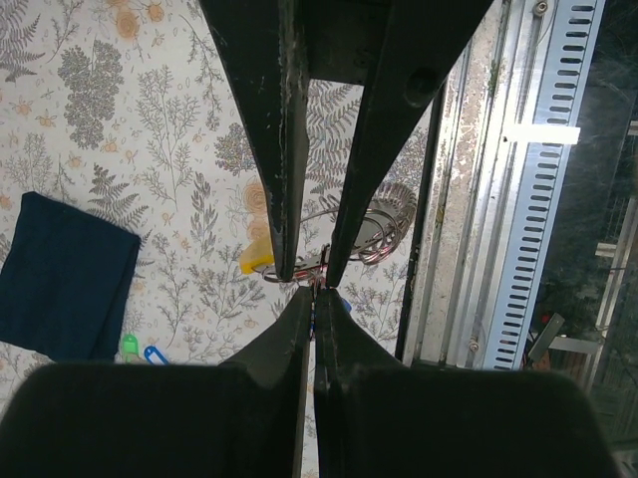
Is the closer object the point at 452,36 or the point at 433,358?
the point at 452,36

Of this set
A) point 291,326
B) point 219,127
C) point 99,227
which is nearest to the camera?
point 291,326

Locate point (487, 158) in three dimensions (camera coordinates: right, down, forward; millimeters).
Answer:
(172, -89, 399)

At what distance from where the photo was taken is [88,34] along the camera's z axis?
1.492 ft

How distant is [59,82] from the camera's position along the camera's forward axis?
0.475 meters

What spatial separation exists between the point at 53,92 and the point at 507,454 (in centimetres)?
60.7

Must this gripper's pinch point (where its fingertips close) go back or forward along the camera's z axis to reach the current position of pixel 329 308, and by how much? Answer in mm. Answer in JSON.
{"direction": "back", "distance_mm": 36}

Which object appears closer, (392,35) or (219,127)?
(392,35)

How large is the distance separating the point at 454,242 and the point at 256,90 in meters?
0.368

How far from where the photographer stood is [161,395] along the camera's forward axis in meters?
0.032

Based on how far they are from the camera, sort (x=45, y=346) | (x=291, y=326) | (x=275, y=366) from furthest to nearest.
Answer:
(x=45, y=346) > (x=291, y=326) > (x=275, y=366)

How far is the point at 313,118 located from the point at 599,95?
0.924ft

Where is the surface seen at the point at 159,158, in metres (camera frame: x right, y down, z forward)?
(-0.198, -0.104, 0.471)

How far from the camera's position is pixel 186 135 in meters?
0.458

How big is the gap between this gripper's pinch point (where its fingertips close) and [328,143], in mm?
307

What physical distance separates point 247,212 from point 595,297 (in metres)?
0.395

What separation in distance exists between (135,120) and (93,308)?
0.250 m

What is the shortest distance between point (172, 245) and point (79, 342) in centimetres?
19.5

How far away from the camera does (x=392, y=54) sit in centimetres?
8.6

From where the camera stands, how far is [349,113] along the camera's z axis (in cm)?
41.7

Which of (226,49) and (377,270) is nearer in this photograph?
(226,49)

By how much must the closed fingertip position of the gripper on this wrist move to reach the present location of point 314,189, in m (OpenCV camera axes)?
(-0.004, -0.081, 0.293)

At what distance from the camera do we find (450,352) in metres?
0.452

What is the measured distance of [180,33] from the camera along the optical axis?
1.422ft

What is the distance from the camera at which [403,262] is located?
44.0 cm

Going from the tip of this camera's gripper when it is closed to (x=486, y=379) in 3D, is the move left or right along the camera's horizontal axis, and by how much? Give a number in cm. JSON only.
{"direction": "right", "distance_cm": 1.8}

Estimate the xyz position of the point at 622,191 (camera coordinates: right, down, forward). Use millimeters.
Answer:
(299, -52, 381)
